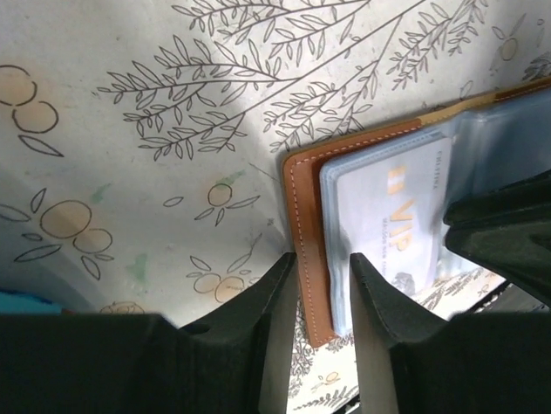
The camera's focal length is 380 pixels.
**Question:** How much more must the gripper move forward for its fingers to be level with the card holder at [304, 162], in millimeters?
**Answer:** 14

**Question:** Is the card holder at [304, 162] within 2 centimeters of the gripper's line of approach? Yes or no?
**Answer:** no

